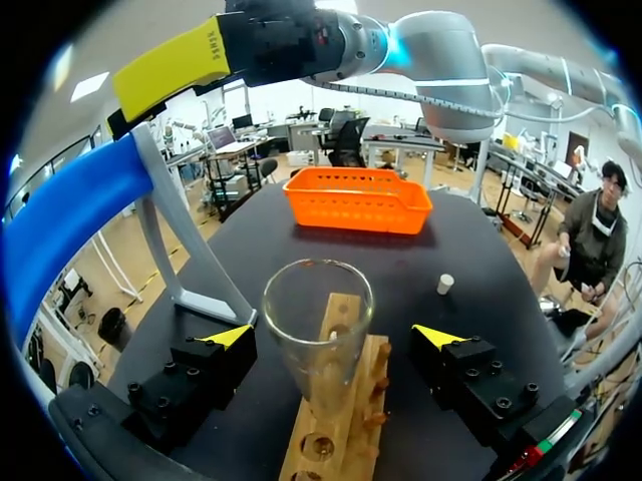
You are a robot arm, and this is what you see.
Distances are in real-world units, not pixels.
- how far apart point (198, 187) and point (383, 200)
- 3.97 m.
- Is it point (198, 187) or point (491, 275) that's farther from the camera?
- Point (198, 187).
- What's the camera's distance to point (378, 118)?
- 4.18 m.
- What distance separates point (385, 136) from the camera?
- 1.54 m.
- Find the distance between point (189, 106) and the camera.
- 3.39 m.
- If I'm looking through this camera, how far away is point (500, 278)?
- 0.30 m.
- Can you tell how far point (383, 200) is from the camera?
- 0.37 m.
